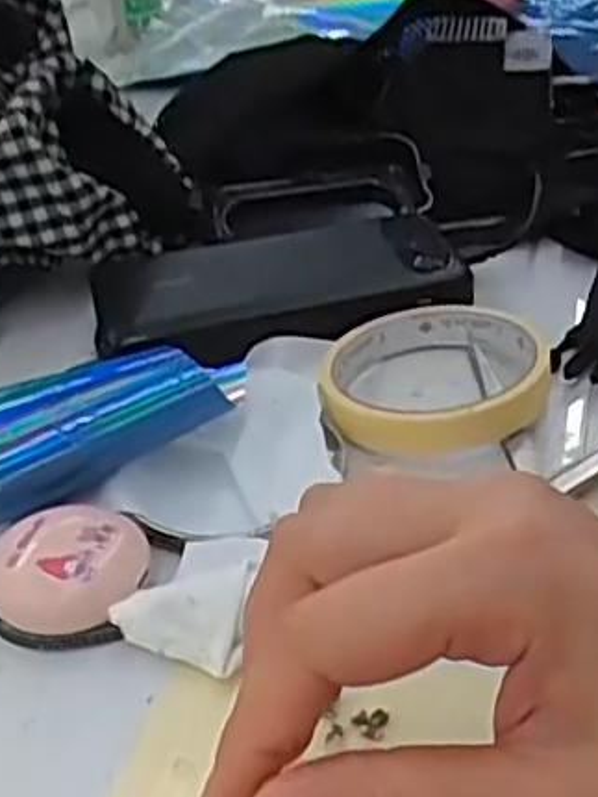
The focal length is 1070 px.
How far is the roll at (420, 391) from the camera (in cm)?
41.8
